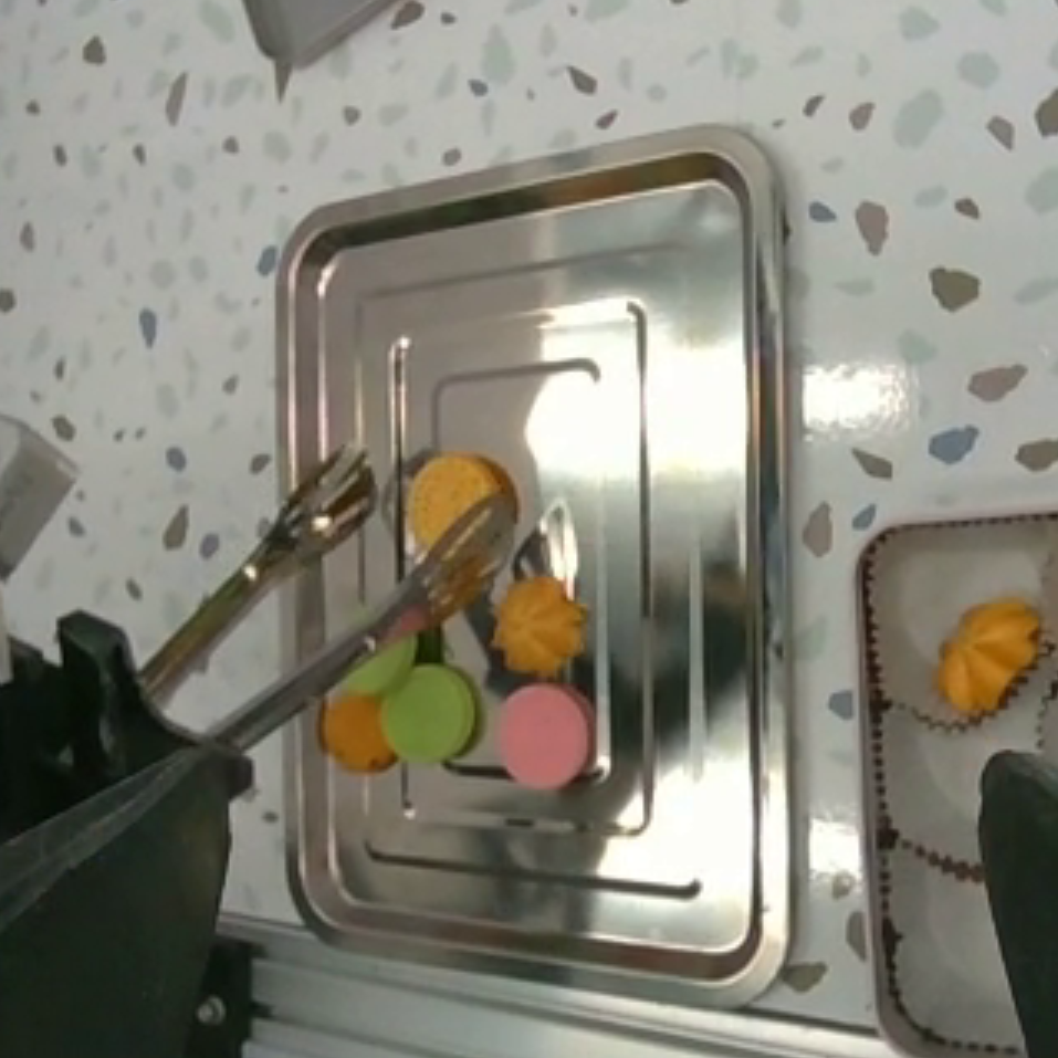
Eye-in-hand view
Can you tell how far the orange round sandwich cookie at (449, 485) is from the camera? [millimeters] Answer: 570
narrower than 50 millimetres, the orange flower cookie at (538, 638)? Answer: Yes
